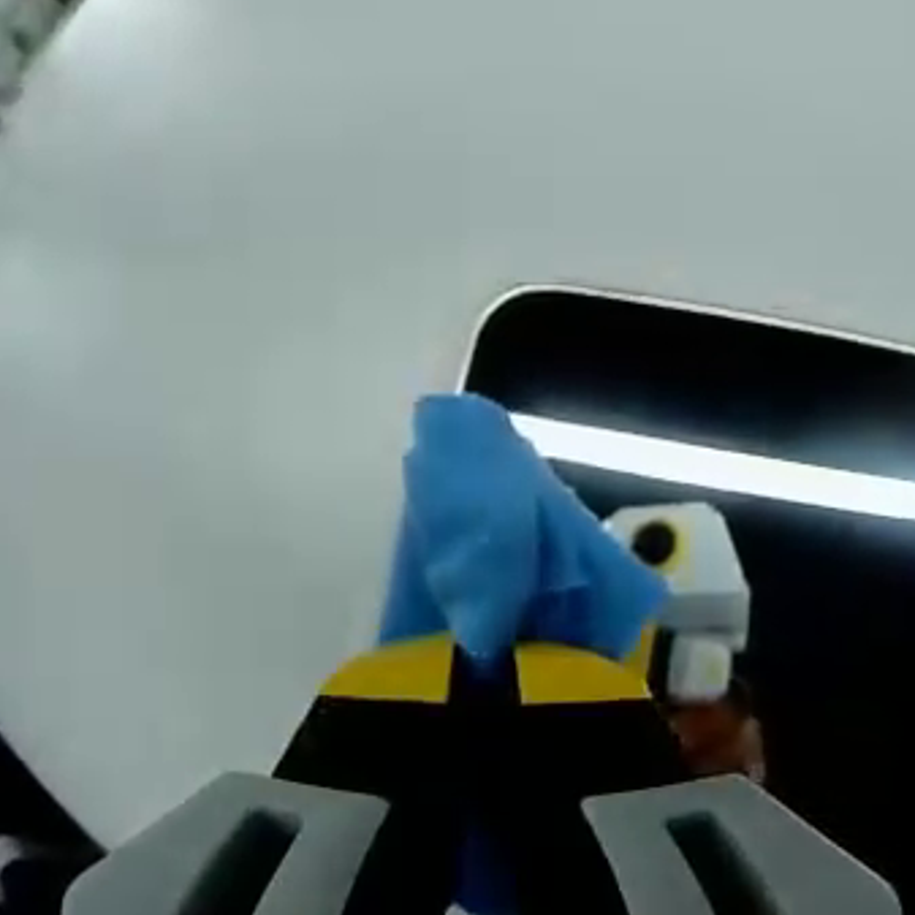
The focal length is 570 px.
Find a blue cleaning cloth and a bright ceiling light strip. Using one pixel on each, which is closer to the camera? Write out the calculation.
Blue cleaning cloth: pixel (506, 560), depth ≈ 10.2 cm
Bright ceiling light strip: pixel (601, 449), depth ≈ 13.6 cm
Depths: 10.2 < 13.6
Answer: blue cleaning cloth
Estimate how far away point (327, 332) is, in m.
0.177
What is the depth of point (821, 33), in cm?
14.8
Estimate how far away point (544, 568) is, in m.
0.104
